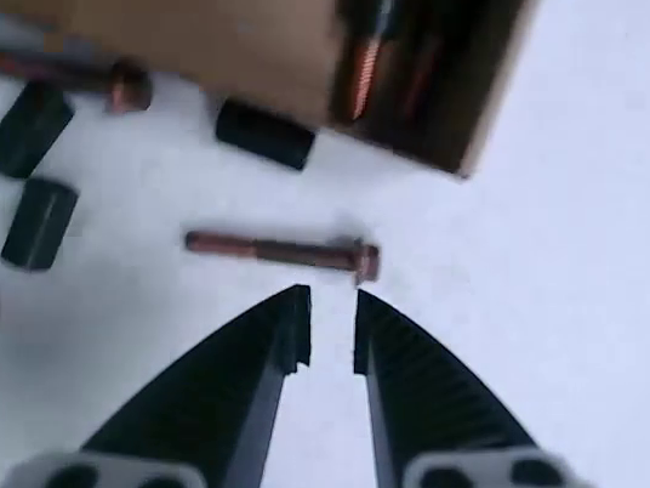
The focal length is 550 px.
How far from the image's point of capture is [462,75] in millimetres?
177

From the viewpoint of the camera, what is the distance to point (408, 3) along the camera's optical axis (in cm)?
18.3

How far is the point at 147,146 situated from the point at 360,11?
3.67 inches

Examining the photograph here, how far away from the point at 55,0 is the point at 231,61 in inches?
2.38

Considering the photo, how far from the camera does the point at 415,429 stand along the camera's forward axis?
0.293 ft

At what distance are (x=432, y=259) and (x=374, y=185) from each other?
0.124 ft

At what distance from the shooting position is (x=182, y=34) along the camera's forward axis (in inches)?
7.79

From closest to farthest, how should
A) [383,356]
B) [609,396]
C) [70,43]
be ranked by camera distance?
1. [383,356]
2. [70,43]
3. [609,396]

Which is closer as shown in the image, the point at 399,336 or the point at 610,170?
the point at 399,336

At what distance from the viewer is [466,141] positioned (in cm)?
15.9

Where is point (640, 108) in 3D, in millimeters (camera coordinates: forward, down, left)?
(201, -51, -119)

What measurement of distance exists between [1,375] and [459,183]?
20.0cm

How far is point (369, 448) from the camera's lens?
9.26 inches

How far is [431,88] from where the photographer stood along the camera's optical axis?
7.59 inches

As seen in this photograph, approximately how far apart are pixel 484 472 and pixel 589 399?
178 mm

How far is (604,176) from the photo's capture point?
206mm

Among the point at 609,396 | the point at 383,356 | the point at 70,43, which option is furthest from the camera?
the point at 609,396

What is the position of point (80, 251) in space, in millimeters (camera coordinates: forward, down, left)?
(218, 3, 95)

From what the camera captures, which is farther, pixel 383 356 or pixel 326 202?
pixel 326 202

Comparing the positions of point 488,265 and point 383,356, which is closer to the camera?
point 383,356

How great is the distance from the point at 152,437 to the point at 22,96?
15.6 centimetres

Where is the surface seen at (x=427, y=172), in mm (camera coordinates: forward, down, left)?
(208, -27, -39)

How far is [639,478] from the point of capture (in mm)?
235
